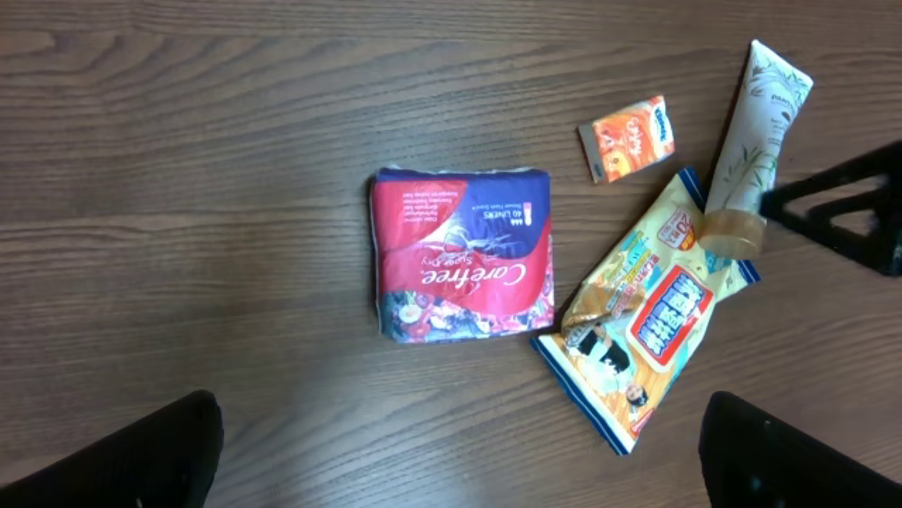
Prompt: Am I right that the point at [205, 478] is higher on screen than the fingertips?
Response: No.

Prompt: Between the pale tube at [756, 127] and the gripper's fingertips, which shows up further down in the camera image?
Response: The gripper's fingertips are further down in the camera image.

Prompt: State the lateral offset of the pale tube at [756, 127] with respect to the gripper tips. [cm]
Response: About 27.0 cm right, I think.

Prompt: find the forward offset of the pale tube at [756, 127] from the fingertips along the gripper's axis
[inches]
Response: Close to 13.5 in.

